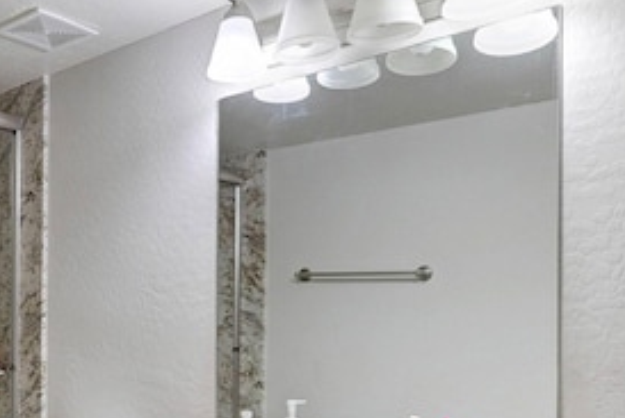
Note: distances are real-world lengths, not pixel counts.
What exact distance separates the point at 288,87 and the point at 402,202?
0.44m

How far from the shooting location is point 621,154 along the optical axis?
1.35 meters

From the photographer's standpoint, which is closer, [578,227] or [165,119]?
[578,227]

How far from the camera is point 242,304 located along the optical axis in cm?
173

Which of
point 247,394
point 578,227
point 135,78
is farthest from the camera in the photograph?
point 135,78

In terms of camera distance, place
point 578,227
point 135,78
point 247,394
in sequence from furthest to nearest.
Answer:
point 135,78 > point 247,394 > point 578,227

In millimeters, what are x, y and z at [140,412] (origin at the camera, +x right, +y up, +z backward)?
(-548, -650, -1850)

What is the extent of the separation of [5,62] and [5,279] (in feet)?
2.69

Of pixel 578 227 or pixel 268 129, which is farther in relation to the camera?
pixel 268 129

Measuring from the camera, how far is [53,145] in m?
2.24

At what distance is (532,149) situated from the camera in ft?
4.71

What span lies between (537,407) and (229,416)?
77 centimetres

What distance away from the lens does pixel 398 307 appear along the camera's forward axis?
1.53 meters

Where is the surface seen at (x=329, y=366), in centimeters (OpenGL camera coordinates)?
(3, -40, -159)

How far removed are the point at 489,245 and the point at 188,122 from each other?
36.4 inches

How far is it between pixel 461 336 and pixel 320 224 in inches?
17.1

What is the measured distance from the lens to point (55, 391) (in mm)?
2092

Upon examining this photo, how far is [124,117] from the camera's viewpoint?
2.03 m

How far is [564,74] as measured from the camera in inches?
55.9

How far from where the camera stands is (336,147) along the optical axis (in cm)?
165

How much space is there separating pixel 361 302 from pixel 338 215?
224 mm

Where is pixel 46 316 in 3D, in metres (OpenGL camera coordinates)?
(-1.01, -0.40, -2.16)

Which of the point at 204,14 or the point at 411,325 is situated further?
the point at 204,14
